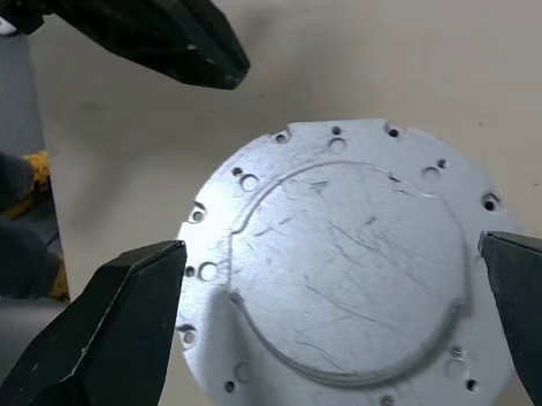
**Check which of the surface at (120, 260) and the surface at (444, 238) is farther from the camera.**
surface at (444, 238)

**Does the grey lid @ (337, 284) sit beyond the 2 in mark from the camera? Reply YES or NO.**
YES.

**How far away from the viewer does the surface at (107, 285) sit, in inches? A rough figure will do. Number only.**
3

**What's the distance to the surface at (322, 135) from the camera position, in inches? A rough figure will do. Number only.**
5

